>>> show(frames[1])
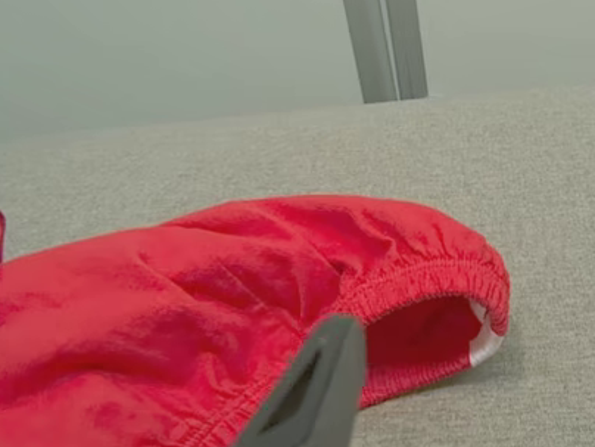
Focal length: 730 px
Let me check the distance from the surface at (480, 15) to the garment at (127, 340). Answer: about 61.3 centimetres
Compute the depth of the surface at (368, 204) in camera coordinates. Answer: about 28.0 centimetres
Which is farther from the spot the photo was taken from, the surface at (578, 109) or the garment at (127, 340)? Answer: the surface at (578, 109)
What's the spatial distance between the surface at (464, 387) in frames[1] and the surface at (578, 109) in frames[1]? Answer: about 25.3 centimetres
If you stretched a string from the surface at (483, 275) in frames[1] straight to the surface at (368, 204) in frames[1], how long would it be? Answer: about 5.5 centimetres
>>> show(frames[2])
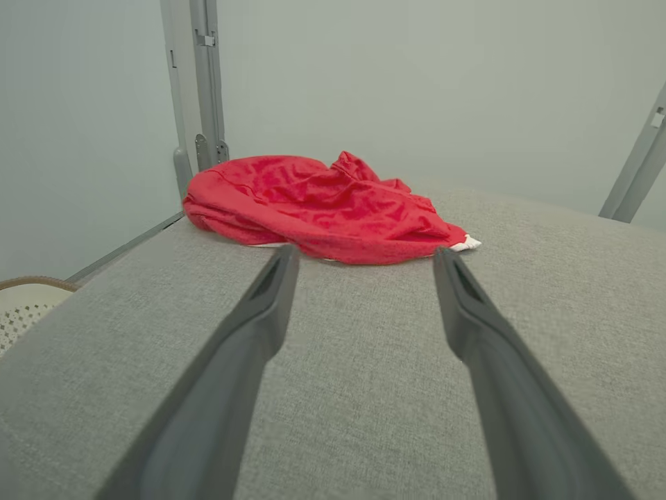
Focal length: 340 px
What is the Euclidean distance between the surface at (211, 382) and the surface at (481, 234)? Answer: about 34.6 centimetres
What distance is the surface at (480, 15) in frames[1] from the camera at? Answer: about 76.0 centimetres
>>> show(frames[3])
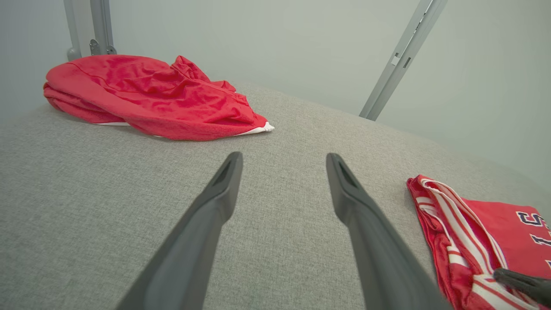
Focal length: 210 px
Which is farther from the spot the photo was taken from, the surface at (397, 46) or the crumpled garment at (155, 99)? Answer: the surface at (397, 46)
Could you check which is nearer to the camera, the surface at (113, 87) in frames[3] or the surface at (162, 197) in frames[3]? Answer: the surface at (162, 197) in frames[3]
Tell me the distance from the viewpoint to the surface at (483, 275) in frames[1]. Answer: about 24.7 centimetres
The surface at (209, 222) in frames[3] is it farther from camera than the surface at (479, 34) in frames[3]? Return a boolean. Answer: false
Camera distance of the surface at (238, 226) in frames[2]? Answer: about 32.2 centimetres
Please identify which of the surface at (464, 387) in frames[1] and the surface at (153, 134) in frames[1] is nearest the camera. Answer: the surface at (464, 387) in frames[1]
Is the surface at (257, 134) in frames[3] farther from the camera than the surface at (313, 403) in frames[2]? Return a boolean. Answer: true
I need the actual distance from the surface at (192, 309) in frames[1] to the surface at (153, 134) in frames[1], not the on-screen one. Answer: about 28.9 centimetres
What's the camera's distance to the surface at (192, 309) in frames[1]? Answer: about 26.8 centimetres
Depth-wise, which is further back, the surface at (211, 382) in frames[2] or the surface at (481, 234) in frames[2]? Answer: the surface at (481, 234) in frames[2]
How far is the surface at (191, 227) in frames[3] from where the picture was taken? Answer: about 6.6 centimetres
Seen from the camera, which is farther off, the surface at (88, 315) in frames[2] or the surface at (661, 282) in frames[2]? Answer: the surface at (661, 282) in frames[2]
